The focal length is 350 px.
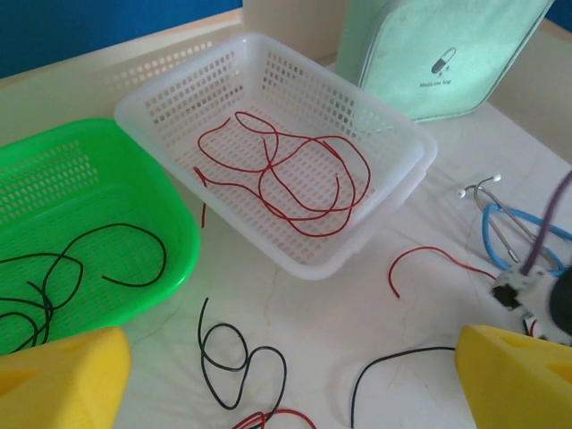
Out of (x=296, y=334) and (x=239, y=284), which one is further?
(x=239, y=284)

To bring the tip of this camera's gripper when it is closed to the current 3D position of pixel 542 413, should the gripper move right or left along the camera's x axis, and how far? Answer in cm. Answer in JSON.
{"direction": "right", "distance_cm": 4.5}

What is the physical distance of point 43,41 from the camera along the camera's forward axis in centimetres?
42.0

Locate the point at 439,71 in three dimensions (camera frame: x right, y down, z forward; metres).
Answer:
(0.219, -0.205, 0.499)

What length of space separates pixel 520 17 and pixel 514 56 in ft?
0.237

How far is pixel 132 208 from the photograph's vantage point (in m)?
0.478

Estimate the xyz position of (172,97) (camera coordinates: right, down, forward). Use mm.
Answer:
(-160, -163, 492)

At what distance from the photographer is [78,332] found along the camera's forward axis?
31.3 cm

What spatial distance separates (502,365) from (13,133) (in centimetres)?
60.1

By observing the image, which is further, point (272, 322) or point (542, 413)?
point (272, 322)

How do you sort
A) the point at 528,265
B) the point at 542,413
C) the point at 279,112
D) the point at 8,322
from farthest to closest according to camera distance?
the point at 279,112 > the point at 8,322 > the point at 528,265 > the point at 542,413

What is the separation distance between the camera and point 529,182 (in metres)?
0.545

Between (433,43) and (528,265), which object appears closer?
(528,265)

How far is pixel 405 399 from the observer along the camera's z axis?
1.240 ft

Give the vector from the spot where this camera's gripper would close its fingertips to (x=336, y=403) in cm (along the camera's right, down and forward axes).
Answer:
(5.2, 16.8, 27.9)

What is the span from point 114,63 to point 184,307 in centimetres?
35.0

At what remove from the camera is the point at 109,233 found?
17.99 inches

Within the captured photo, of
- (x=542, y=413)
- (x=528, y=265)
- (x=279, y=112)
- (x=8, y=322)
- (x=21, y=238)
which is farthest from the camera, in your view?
(x=279, y=112)

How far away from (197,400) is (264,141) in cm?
36.2

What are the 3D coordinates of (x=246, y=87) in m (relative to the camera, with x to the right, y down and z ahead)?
(-0.067, -0.209, 0.579)

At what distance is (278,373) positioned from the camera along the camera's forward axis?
386 mm

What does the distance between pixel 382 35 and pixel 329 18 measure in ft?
0.906

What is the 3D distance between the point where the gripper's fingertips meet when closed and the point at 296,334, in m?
0.332

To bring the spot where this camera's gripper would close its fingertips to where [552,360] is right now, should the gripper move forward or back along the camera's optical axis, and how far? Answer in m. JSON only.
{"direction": "back", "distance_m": 0.023}

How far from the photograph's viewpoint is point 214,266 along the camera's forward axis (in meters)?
0.445

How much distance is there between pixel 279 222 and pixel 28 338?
12.49 inches

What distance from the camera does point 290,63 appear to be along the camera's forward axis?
0.520 m
